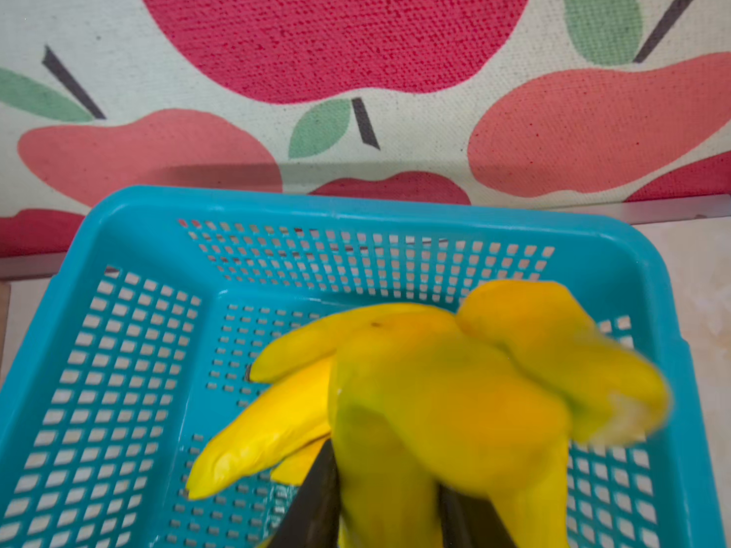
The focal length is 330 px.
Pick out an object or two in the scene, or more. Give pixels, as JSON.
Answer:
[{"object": "yellow banana", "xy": [449, 393]}]

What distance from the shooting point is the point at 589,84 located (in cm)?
20.3

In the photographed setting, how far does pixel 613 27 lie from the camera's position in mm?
174

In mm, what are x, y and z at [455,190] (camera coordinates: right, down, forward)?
(84, -72, 300)

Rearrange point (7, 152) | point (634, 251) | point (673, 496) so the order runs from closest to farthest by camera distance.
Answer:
point (673, 496) → point (634, 251) → point (7, 152)

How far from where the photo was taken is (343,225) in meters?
0.20

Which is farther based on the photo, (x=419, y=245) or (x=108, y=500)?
(x=108, y=500)

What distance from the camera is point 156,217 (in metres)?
0.22

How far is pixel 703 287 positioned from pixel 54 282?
1.591 ft

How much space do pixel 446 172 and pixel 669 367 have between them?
0.19m

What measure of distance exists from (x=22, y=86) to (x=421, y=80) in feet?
0.81

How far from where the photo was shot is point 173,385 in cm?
28.1

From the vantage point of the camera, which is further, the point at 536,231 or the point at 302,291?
the point at 302,291

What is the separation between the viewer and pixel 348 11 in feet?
0.57

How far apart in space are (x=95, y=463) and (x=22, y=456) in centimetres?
5.6

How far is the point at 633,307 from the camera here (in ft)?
0.60

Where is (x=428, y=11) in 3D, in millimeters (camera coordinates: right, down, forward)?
(34, -132, 174)

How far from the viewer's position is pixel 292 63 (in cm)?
20.2
